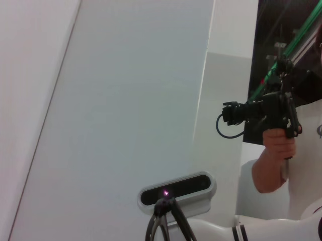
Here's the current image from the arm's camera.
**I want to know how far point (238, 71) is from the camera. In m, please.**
2.118 meters.

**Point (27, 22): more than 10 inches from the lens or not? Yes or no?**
Yes.

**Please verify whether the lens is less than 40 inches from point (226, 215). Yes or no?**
No.

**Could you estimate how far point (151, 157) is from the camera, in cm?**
76.3 centimeters.

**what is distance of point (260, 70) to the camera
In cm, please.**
545.4 centimeters.

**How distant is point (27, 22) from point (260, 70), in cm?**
526.4 centimeters.

